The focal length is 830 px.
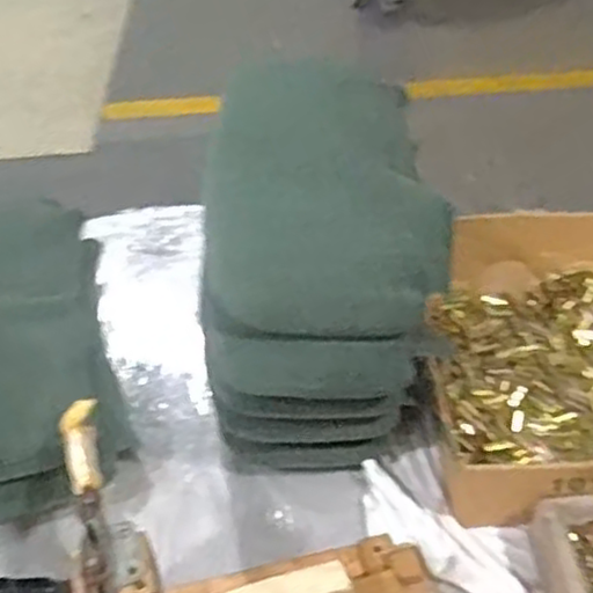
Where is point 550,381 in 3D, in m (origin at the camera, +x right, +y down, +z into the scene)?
(0.307, 0.102, 0.988)

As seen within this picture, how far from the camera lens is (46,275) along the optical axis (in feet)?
3.391

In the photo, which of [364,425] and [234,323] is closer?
[234,323]

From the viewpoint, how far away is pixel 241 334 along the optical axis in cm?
77.6

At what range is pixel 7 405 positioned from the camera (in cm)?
89.9

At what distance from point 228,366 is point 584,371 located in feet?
1.564

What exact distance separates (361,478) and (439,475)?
86 millimetres

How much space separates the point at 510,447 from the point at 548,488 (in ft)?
0.376

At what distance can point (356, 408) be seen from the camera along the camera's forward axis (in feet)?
2.696

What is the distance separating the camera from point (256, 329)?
773mm

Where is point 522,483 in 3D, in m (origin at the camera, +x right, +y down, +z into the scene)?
(0.223, 0.183, 0.796)

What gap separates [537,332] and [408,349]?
349mm

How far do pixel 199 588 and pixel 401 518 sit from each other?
8.96 inches

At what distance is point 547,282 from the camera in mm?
1109

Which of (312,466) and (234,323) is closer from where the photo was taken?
(234,323)

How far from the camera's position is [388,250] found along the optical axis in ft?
2.538

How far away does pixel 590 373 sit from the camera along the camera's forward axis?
100.0 cm

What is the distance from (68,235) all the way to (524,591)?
0.698 meters

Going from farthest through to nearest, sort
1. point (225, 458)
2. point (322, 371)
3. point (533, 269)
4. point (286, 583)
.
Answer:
point (533, 269), point (225, 458), point (322, 371), point (286, 583)

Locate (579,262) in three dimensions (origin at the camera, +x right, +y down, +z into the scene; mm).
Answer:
(380, -45, 1110)

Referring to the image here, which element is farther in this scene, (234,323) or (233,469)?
(233,469)

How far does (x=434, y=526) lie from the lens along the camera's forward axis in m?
0.855

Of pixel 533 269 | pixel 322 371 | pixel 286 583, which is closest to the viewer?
pixel 286 583
